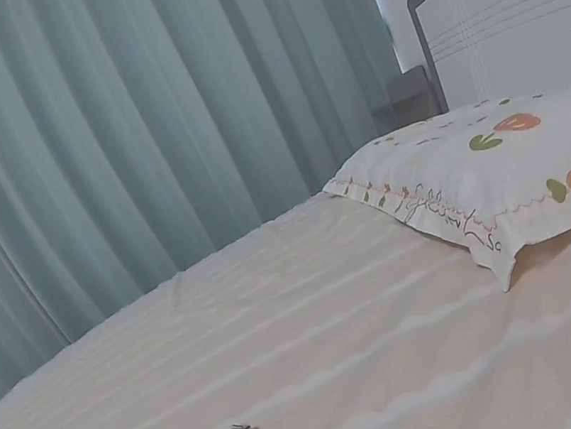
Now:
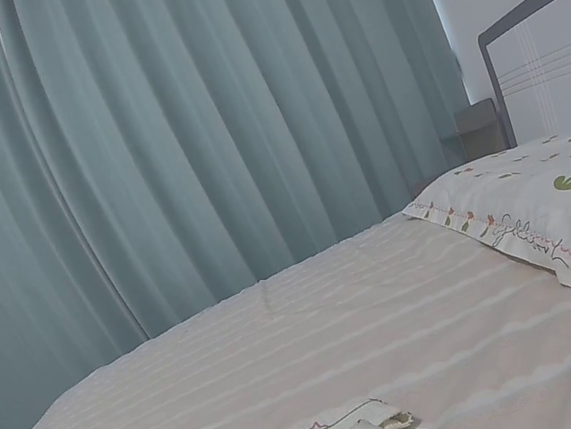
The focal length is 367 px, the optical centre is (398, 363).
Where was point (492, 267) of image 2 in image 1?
[403, 246]
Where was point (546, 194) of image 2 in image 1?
[460, 156]
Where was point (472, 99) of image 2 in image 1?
[403, 67]
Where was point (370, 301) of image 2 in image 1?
[271, 293]
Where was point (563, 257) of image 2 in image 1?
[477, 231]
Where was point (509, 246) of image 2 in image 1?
[421, 221]
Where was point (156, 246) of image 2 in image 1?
[73, 243]
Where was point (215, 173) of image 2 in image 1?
[130, 159]
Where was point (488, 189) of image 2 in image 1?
[404, 158]
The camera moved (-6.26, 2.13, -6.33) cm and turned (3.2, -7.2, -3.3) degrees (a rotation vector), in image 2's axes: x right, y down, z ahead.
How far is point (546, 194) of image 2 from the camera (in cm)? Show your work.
In image 1: (460, 156)
Lens distortion: too large to triangulate
Depth: about 40.2 cm
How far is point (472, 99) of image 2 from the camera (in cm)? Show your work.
In image 1: (403, 67)
Lens distortion: too large to triangulate
Depth: about 120.9 cm
